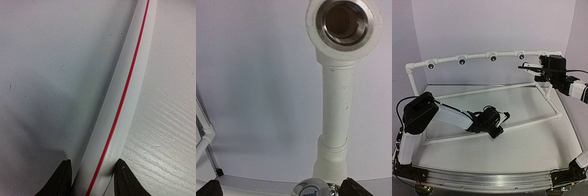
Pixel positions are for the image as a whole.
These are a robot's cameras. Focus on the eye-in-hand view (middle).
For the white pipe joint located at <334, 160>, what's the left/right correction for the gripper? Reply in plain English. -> I'd say 52mm to the right.
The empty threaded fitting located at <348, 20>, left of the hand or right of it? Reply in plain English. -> Right, as far as I can tell.
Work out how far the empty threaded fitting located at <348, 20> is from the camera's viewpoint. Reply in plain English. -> Depth: 63mm.
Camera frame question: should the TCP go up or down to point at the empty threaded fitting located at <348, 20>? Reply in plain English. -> The gripper should go up.
